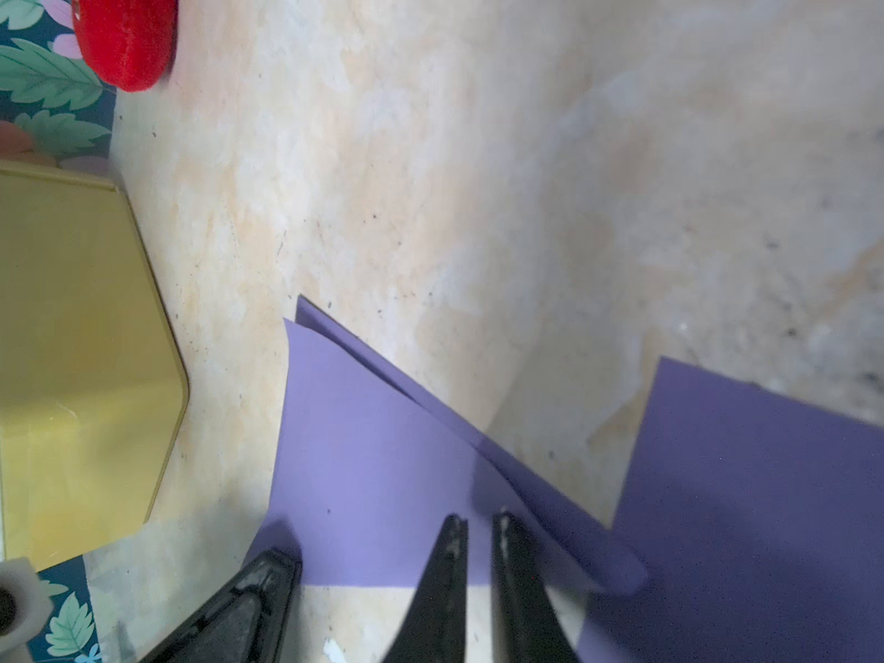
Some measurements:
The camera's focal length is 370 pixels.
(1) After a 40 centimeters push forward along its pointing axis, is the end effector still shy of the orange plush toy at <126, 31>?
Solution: No.
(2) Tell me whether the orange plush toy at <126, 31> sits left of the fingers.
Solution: Yes.
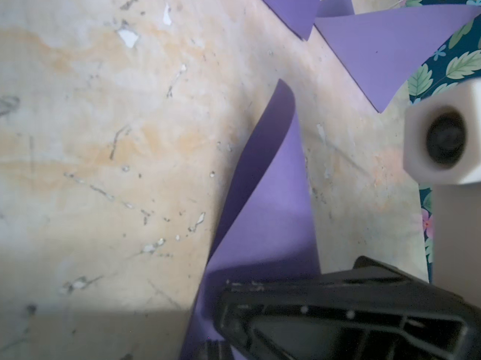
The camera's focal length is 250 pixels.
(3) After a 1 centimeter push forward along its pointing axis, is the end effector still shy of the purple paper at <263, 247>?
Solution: Yes.
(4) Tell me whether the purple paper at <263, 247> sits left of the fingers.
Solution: No.
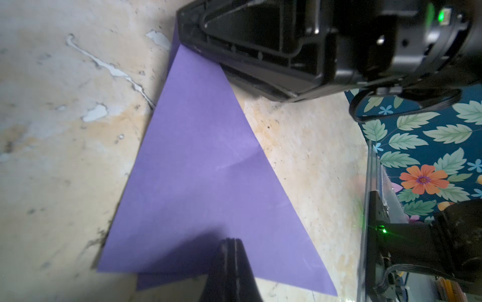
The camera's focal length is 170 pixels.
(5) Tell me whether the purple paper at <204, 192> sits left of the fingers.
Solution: Yes.
